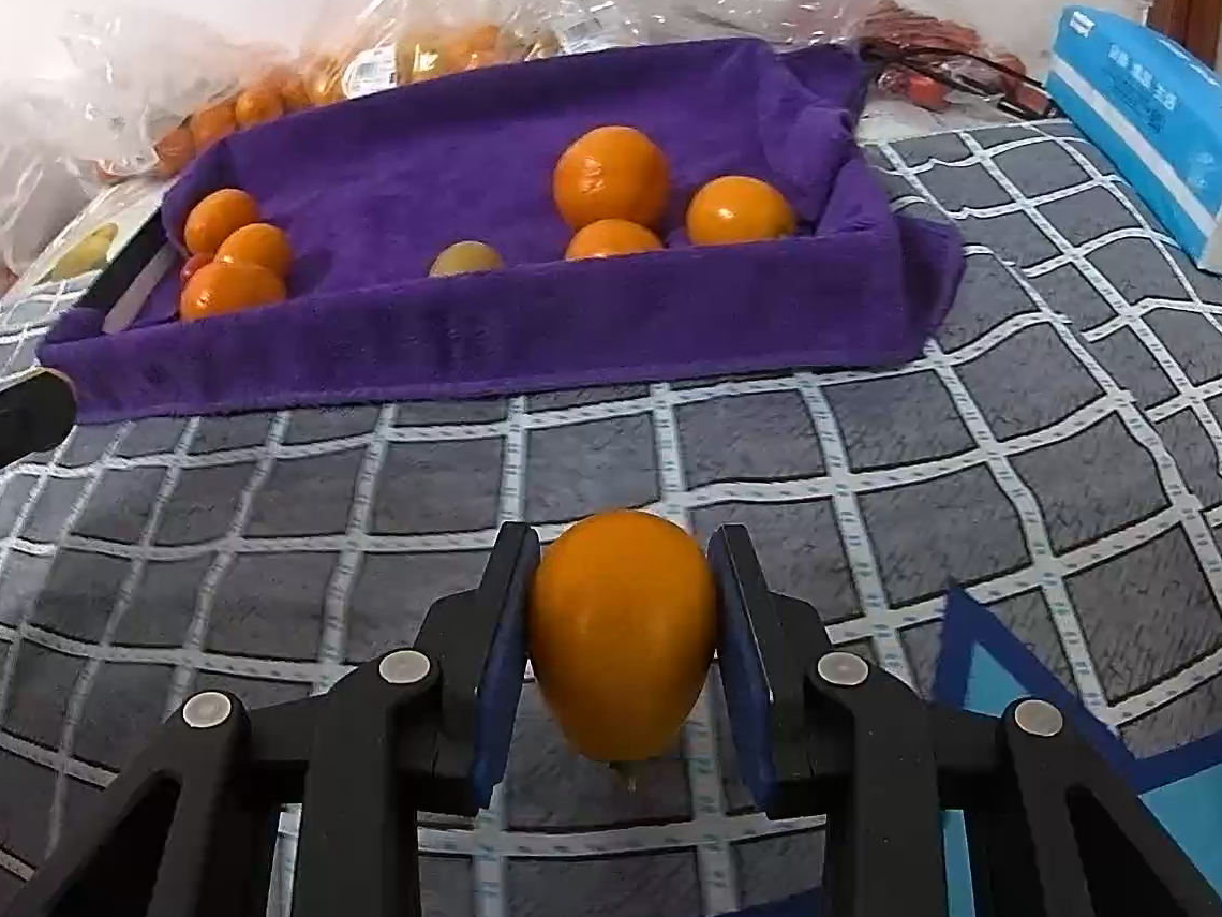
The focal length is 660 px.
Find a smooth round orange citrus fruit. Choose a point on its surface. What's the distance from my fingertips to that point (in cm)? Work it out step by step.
Where the fingertips would meet: pixel (628, 558), depth ≈ 12.9 cm
Smooth round orange citrus fruit: pixel (732, 208), depth ≈ 19.6 cm
Forward = object depth − fingertip depth = 19.6 − 12.9 = 6.7 cm
Right of the fingertips ≈ 3.2 cm
Down from the fingertips ≈ -8.8 cm
Straight-line distance = √(forward² + right² + down²) = √(6.7² + 3.2² + (-8.8)²) = 11.5 cm
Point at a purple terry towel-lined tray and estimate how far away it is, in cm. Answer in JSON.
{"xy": [370, 185], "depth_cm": 31.2}
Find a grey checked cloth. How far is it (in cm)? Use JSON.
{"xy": [1186, 450], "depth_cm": 13.1}
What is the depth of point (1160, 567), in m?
0.112
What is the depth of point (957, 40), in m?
0.320
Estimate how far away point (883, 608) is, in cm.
12.9
